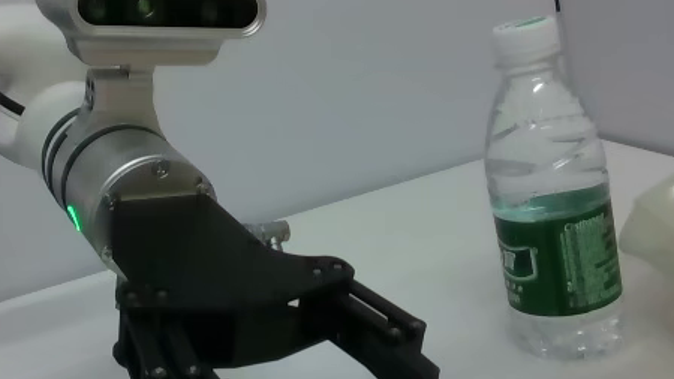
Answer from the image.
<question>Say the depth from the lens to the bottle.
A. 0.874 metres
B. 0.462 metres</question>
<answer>B.</answer>
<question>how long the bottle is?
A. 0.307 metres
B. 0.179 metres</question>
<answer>B.</answer>
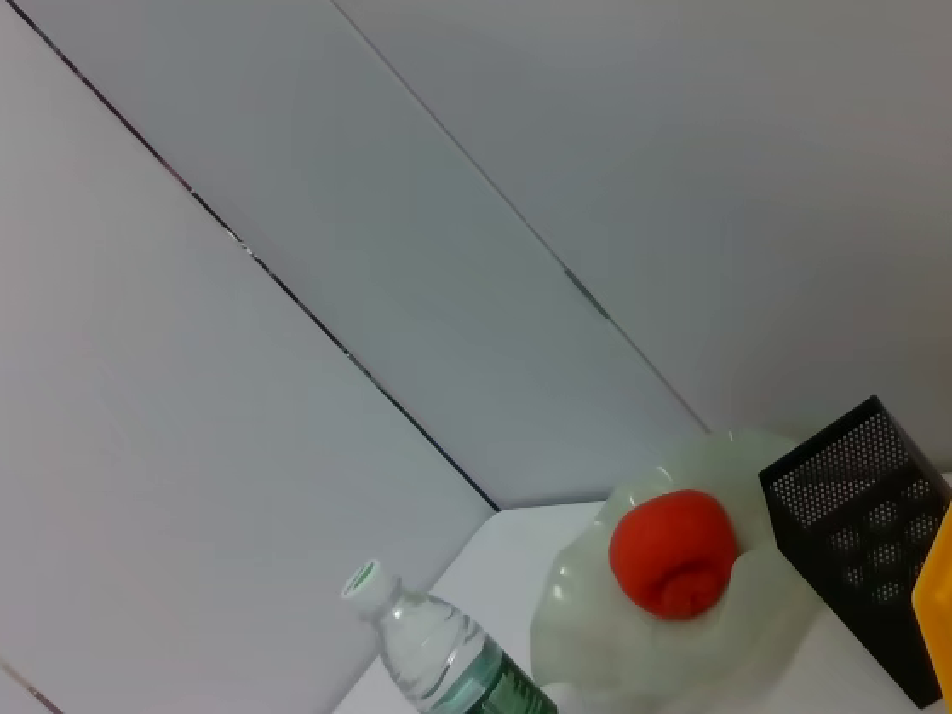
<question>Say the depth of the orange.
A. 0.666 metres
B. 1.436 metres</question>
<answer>A.</answer>
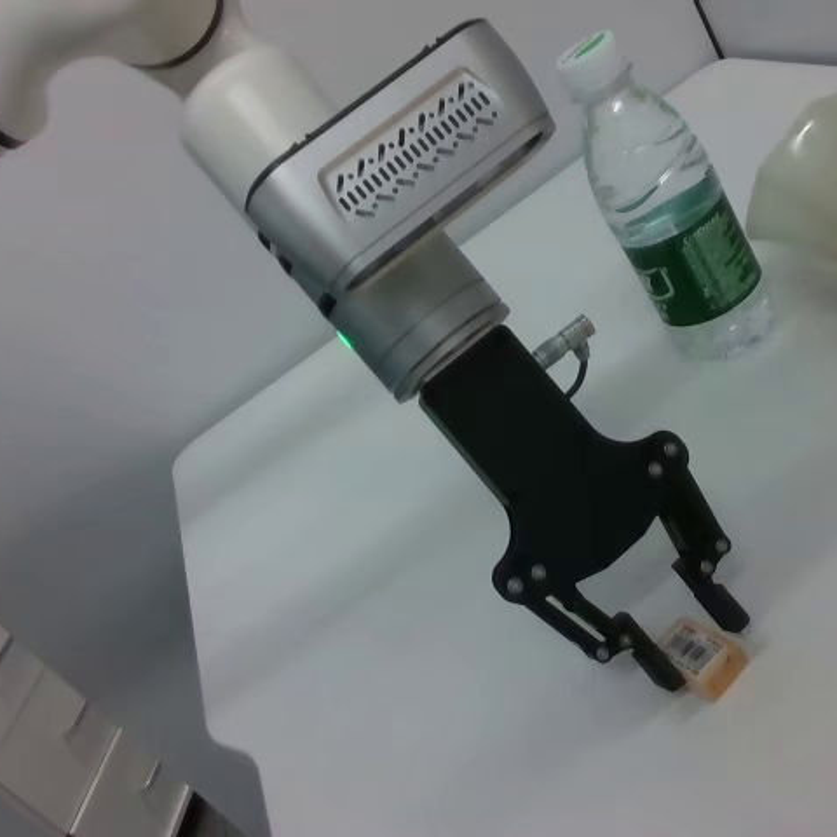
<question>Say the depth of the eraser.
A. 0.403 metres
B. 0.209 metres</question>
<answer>A.</answer>
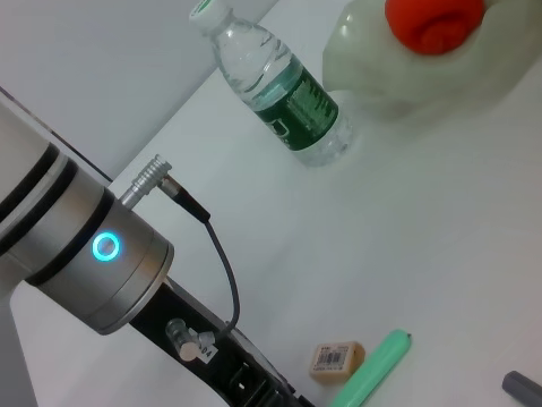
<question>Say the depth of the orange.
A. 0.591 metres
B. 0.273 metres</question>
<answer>A.</answer>
